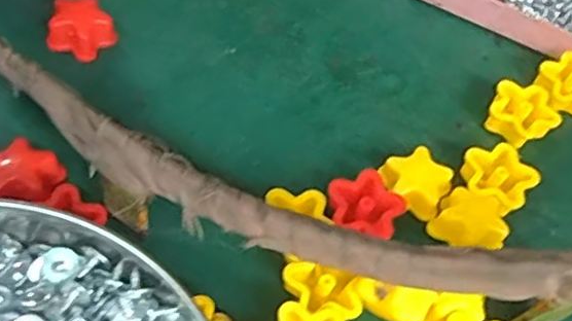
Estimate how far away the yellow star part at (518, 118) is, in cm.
24.8
